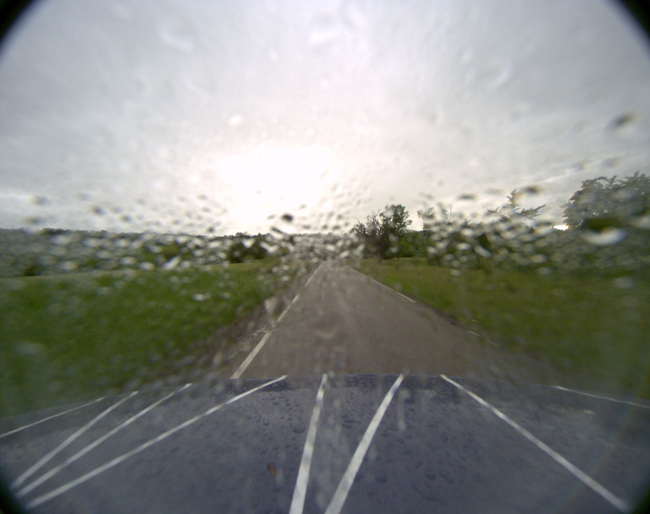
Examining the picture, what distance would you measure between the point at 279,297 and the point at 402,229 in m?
28.3

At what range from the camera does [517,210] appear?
1062 inches

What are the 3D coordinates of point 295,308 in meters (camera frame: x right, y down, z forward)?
(-1.05, 1.67, 7.85)

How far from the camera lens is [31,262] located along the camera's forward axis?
61.4 m

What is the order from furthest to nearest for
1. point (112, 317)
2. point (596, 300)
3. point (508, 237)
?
point (508, 237)
point (596, 300)
point (112, 317)

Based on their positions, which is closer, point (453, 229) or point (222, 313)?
point (222, 313)

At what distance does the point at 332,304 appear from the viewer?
913 cm

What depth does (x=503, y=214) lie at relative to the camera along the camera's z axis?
28.0 m

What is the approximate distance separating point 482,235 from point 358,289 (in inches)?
909

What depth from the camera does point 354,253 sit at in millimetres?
66800

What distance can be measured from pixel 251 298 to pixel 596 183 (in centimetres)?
3170

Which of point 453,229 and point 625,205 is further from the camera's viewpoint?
point 453,229

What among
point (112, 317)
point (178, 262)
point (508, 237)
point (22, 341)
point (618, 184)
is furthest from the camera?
point (178, 262)

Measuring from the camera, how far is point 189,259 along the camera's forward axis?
230 feet

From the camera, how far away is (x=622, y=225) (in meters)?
18.3

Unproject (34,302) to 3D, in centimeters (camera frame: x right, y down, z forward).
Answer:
(-888, 129, 694)

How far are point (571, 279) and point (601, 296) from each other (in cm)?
440

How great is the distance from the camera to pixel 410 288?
9.41 meters

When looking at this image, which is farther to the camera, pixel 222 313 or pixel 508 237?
pixel 508 237

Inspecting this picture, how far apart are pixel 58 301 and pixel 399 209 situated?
1367 inches

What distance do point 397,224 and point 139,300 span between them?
32180mm

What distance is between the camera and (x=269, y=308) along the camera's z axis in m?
7.97

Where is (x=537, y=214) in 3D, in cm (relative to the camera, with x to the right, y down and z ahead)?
(2300, -493, 2487)
